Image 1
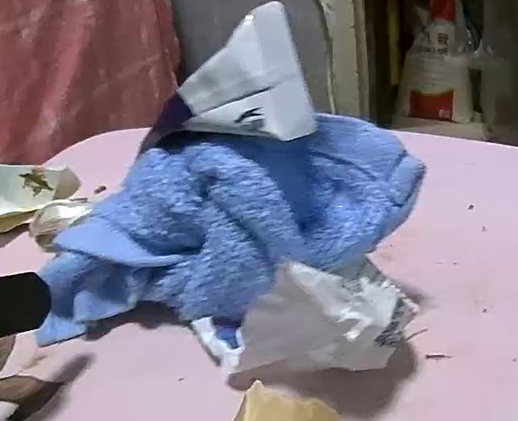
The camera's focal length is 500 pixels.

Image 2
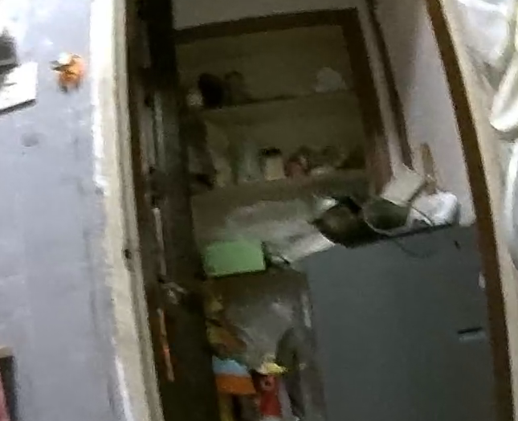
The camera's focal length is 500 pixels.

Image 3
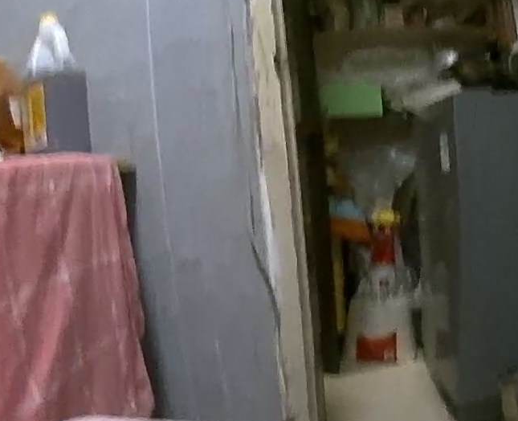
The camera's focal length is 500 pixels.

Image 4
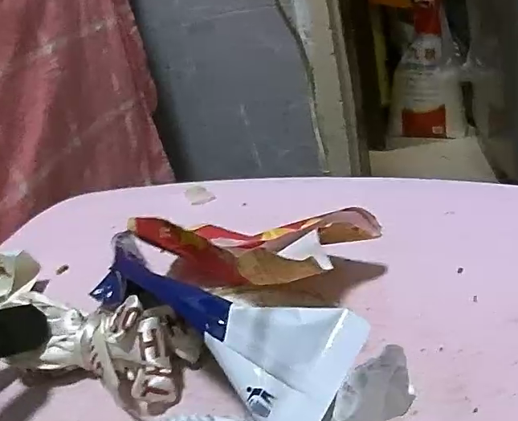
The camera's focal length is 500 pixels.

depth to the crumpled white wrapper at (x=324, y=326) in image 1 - 11.5 cm
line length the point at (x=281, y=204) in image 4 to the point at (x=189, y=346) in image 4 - 12.5 cm
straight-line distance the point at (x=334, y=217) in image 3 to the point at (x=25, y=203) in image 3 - 120.9 cm
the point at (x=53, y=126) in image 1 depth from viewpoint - 43.9 cm
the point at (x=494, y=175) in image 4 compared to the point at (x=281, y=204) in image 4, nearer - the point at (x=281, y=204) in image 4
